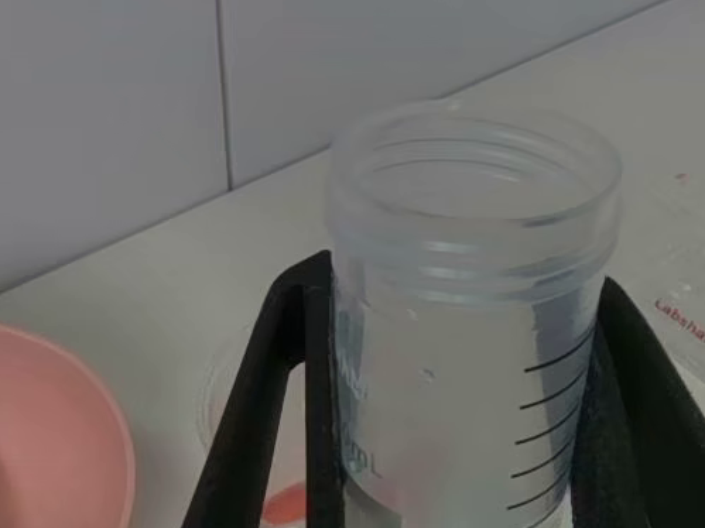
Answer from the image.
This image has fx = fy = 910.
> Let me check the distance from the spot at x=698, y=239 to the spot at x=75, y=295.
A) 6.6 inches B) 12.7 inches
B) 12.7 inches
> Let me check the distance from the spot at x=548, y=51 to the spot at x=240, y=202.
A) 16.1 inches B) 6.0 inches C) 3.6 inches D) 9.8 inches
D) 9.8 inches
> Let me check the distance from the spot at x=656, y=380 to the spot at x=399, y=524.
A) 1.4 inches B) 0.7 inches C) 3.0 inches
A) 1.4 inches
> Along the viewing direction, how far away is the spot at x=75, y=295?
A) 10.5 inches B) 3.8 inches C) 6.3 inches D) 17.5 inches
D) 17.5 inches
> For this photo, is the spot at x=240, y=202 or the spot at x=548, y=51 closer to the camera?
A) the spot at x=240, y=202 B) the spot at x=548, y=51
A) the spot at x=240, y=202
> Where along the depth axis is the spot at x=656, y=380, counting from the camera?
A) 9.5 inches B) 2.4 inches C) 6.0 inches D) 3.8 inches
D) 3.8 inches
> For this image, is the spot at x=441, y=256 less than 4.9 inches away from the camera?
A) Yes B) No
A) Yes
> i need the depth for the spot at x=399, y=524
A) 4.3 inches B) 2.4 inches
A) 4.3 inches
